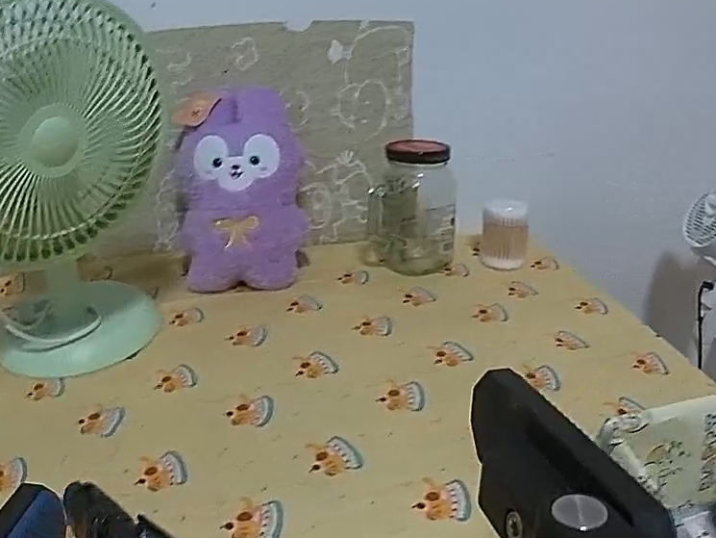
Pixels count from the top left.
**Question:** If the pale green fan got shoved away from the purple plush, would it move to the right from the camera's view?
**Answer:** no

**Question:** Applying a synthetic depth-of-field filter focused right near the lens, which would lose more detail, the pale green fan or the purple plush?
**Answer:** the purple plush

**Question:** If this photo were flipped left to right, which half would the pale green fan appear in, left or right?
**Answer:** right

**Question:** Is the purple plush closer to the left or right edge of the photo?
**Answer:** left

